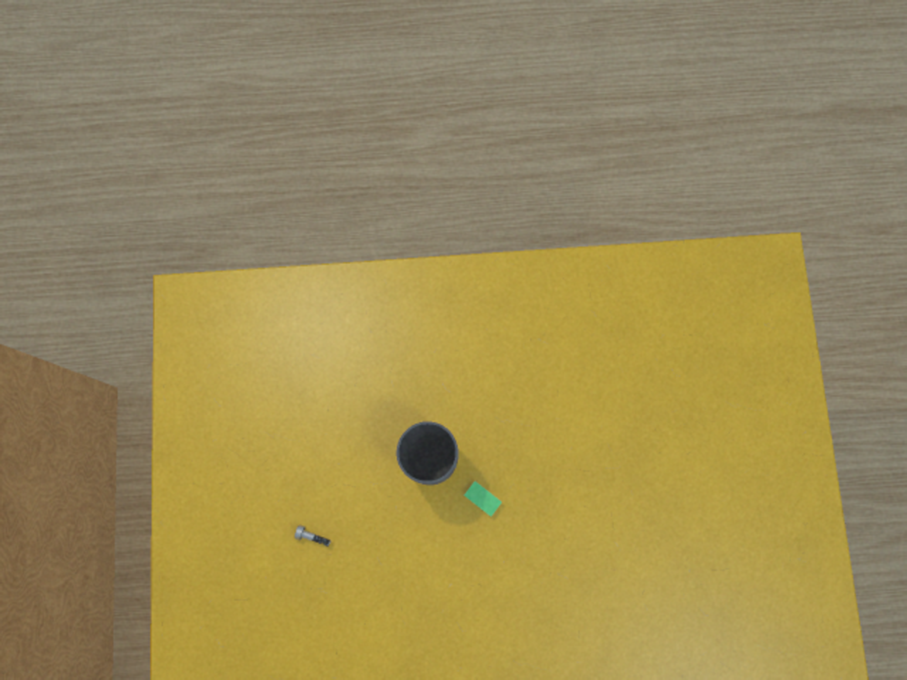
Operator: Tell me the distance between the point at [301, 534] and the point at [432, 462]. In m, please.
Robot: 0.153
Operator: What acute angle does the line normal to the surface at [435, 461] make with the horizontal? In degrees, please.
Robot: 90
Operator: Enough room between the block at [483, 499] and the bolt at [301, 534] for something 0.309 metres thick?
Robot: No.
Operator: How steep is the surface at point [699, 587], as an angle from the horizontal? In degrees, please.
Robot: 0
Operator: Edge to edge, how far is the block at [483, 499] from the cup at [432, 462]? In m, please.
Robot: 0.023
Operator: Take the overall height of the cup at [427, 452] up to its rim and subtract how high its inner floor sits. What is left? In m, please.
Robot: 0.087
